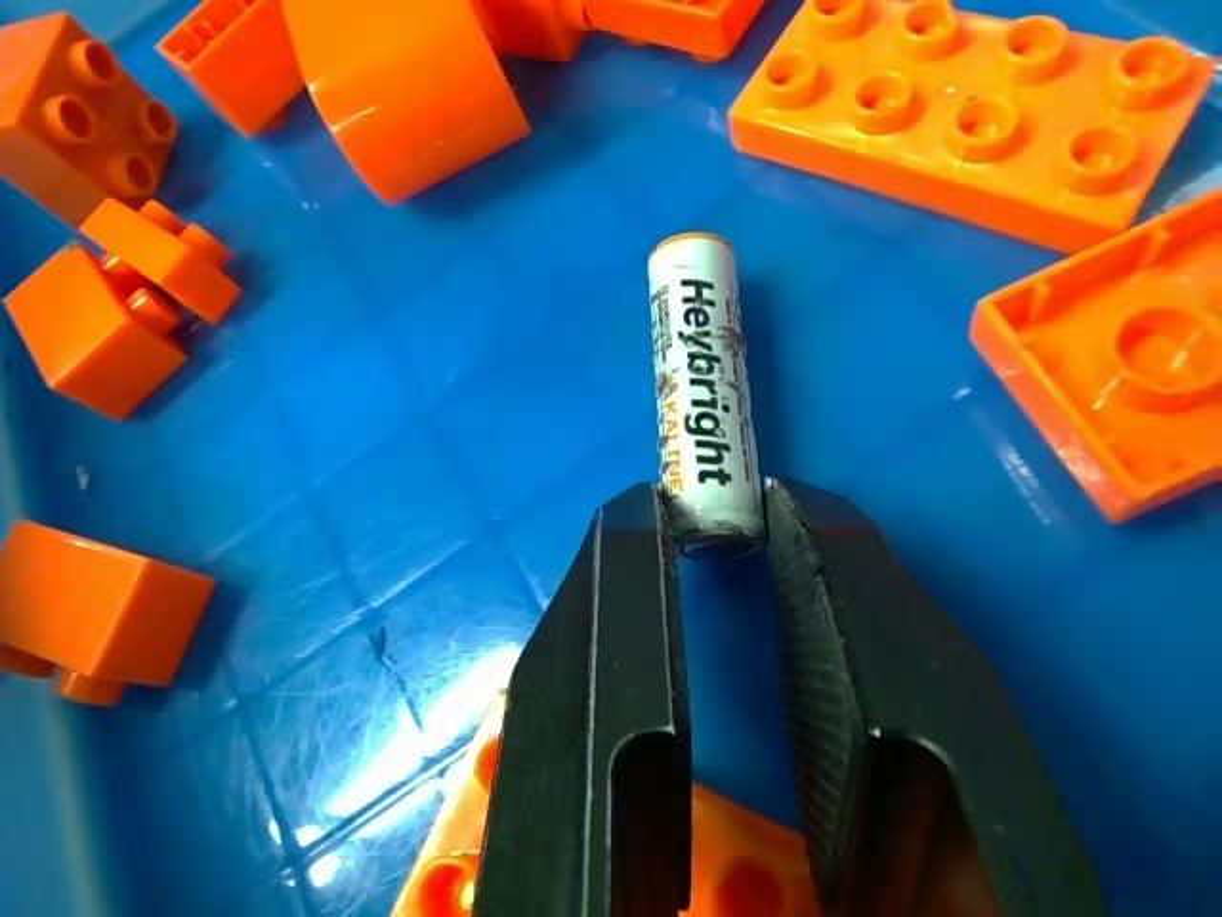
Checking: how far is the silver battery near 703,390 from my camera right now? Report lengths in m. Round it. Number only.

0.10

